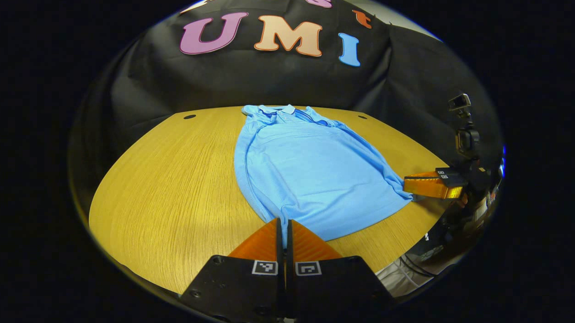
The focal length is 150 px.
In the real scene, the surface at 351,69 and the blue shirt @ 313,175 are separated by 0.786 m, point to point.
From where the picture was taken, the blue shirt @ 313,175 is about 0.216 m away.
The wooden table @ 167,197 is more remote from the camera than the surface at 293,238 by 0.041 m.
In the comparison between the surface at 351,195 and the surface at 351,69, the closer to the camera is the surface at 351,195.
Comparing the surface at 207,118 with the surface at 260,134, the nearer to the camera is the surface at 260,134.
